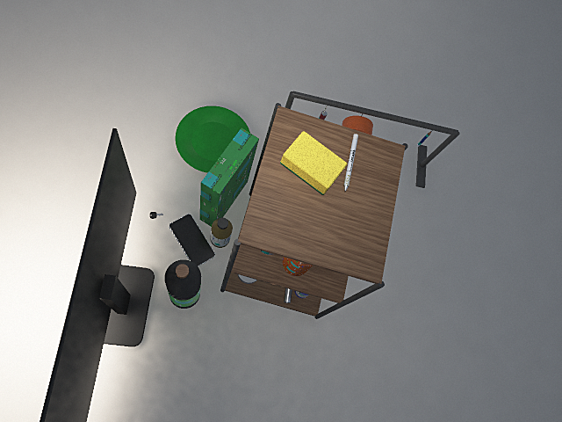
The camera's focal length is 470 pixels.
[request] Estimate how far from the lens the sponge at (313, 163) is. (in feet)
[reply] ~3.1 feet
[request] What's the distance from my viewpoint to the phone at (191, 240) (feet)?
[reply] ~4.6 feet
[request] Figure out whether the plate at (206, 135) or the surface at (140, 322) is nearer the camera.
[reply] the surface at (140, 322)
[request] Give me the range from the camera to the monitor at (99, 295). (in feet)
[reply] ~3.5 feet
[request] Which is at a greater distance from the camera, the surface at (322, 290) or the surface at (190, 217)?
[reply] the surface at (190, 217)
